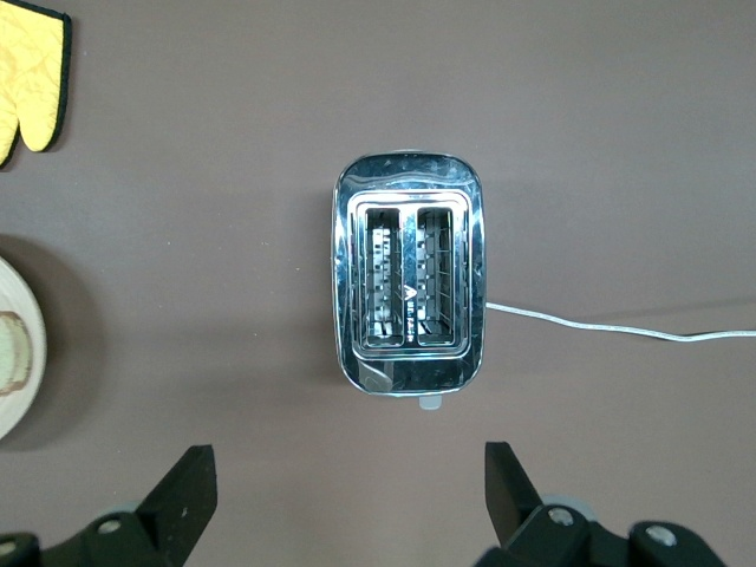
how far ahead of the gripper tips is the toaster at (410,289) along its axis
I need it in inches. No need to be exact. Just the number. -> 12
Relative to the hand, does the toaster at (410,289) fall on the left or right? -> right
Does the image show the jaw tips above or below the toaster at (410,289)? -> below
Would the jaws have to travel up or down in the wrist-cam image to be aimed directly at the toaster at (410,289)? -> up
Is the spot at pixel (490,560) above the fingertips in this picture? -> no
